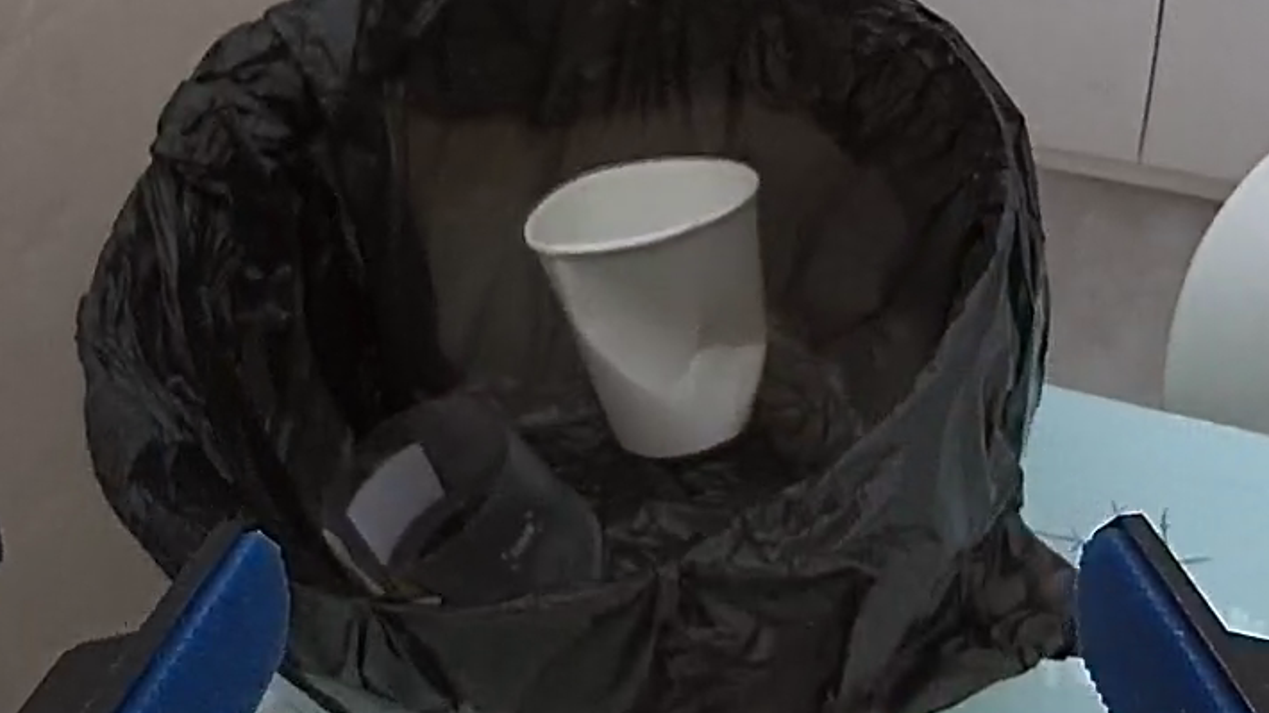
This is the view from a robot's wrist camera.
Out of the bin at (494, 642) and the paper cup at (663, 311), which is bigger in real life? the bin
When the bin at (494, 642) is moved over to the paper cup at (663, 311), does it end up farther from the camera or closer to it? farther
For moving the paper cup at (663, 311) to the bin at (494, 642), state the direction in the image: up or down. down
